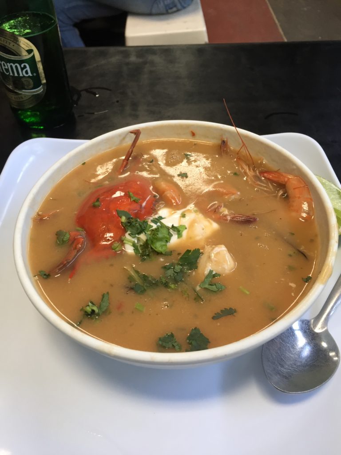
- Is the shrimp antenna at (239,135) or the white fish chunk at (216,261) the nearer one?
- the white fish chunk
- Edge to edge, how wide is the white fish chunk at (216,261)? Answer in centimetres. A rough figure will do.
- 2 cm
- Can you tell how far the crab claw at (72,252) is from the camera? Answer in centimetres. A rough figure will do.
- 36 cm
